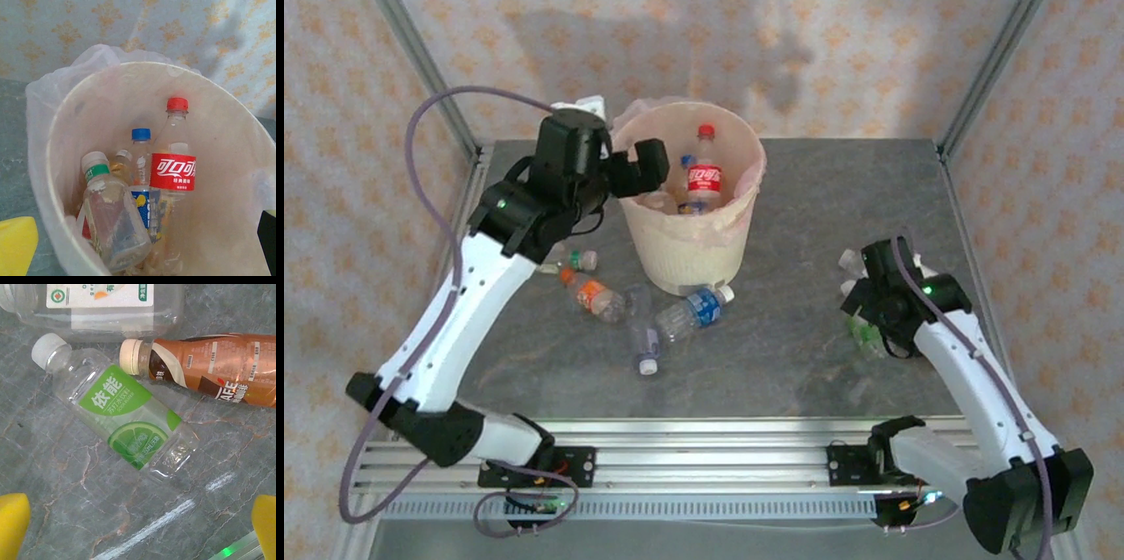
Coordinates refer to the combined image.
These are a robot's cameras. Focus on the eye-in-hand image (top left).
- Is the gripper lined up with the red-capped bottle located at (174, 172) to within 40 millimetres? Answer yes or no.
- No.
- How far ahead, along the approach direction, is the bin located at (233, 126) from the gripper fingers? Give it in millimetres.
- 222 millimetres.
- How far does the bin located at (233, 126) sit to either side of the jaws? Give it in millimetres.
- 119 millimetres to the right.
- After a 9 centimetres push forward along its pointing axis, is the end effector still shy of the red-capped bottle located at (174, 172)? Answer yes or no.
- Yes.
